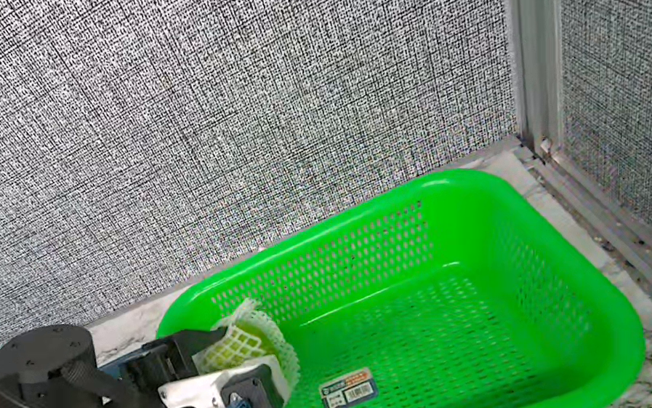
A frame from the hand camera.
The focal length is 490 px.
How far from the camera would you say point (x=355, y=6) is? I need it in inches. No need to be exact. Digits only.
22
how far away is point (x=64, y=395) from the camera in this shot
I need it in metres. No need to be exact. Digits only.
0.23
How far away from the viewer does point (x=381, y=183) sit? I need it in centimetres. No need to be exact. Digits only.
67
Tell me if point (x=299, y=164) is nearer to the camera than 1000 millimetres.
Yes.
